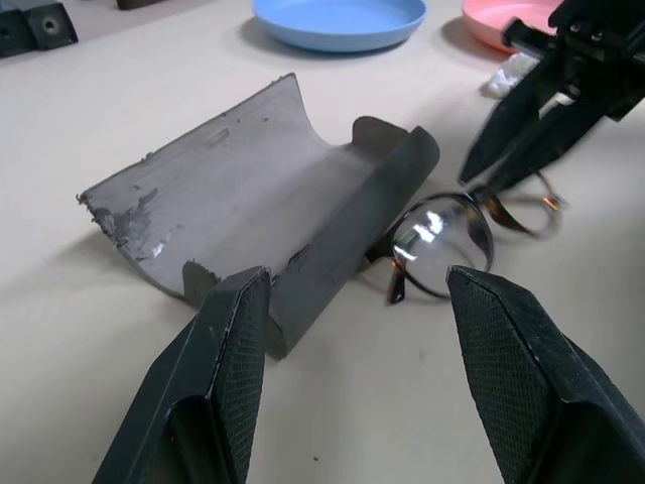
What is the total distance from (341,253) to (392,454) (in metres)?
0.077

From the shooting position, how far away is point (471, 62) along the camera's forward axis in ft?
1.251

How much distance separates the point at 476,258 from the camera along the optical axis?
7.50 inches

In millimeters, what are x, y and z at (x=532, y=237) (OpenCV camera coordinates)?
(107, -3, 204)

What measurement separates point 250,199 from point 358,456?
0.485ft

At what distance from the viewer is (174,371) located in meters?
0.064

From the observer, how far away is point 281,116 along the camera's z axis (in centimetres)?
25.8

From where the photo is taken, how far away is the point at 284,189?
23.6 cm

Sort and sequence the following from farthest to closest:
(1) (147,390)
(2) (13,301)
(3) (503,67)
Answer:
(3) (503,67) → (2) (13,301) → (1) (147,390)

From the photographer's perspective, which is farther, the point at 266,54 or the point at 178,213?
the point at 266,54

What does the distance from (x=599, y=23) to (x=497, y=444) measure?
7.43 inches

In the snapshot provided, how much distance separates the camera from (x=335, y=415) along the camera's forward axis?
140 mm

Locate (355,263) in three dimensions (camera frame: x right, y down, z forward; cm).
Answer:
(1.4, 0.9, 17.7)

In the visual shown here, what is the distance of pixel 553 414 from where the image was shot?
0.059m

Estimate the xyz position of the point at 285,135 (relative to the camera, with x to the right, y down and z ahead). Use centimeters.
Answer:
(-2.5, -7.2, 26.4)

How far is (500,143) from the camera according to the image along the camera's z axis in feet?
0.620

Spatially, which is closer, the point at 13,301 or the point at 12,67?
the point at 13,301

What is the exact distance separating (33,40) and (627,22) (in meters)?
0.530

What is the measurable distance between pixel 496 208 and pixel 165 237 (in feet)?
0.561

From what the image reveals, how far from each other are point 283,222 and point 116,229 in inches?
3.33

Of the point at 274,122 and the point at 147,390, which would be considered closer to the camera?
the point at 147,390

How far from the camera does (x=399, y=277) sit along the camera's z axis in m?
0.185

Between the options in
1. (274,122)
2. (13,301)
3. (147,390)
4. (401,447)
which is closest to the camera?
(147,390)
